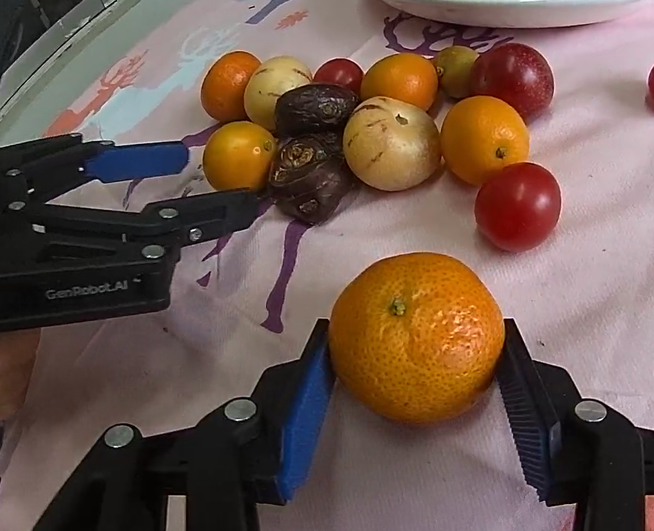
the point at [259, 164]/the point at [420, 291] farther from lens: the point at [259, 164]
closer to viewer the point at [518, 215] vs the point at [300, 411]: the point at [300, 411]
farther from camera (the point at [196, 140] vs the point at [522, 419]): the point at [196, 140]
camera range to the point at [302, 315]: 16.1 centimeters
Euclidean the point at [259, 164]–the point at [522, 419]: 15.4 centimeters
